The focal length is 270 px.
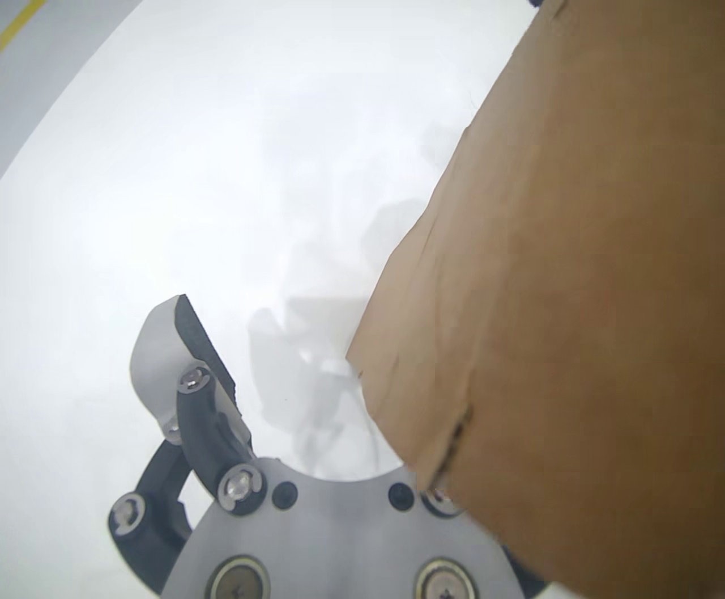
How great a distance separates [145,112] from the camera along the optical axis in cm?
19.1

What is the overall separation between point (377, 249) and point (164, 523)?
17.5 centimetres

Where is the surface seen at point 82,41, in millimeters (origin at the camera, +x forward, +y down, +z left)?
(191, -218, 220)

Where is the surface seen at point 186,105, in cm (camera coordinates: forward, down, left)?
(19.4, -14.9, 12.0)

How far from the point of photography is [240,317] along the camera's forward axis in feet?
0.600

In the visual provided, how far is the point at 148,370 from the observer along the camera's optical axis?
0.239 ft

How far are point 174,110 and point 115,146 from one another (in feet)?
0.164

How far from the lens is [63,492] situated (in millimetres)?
162

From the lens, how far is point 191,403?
0.069m

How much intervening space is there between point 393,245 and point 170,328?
15.4 centimetres

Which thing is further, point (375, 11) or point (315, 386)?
point (375, 11)

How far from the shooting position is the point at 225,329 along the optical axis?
0.594 feet

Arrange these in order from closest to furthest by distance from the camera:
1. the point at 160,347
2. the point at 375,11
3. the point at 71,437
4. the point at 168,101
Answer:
the point at 160,347 < the point at 71,437 < the point at 168,101 < the point at 375,11

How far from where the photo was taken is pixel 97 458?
0.167m

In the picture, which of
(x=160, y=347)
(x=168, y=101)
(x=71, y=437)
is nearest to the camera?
(x=160, y=347)

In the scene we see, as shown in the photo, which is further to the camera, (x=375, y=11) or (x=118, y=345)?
(x=375, y=11)

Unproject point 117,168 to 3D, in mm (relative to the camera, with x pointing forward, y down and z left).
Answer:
(186, -98, 166)

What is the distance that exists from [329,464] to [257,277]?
13.4 centimetres

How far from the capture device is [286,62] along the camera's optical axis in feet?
0.670

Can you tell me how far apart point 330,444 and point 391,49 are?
309mm

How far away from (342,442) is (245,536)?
0.137 metres

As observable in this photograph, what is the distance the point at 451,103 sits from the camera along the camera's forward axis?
21.2cm

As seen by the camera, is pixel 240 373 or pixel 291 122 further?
pixel 291 122
